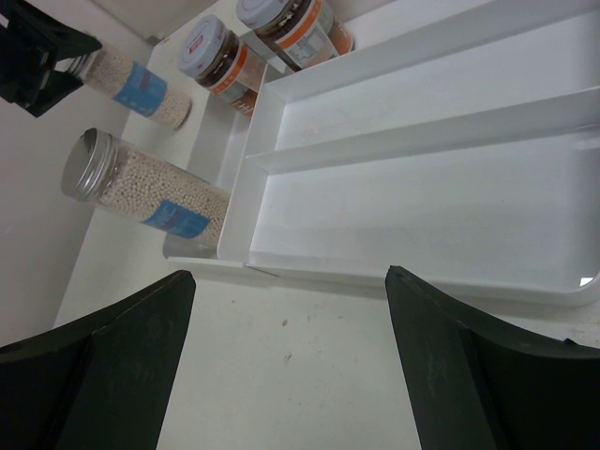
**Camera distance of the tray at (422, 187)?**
10.0 in

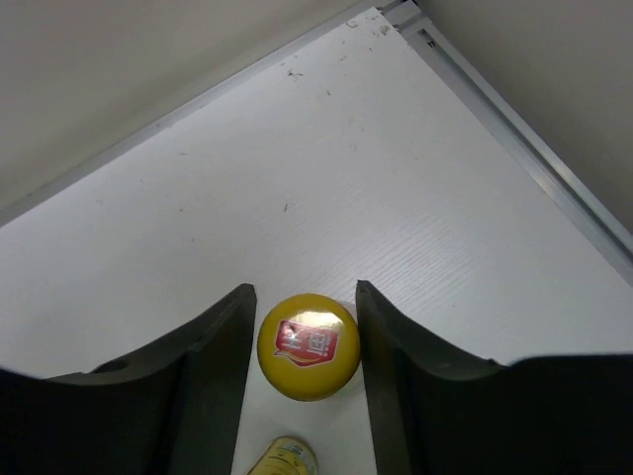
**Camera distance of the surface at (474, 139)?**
13.4 in

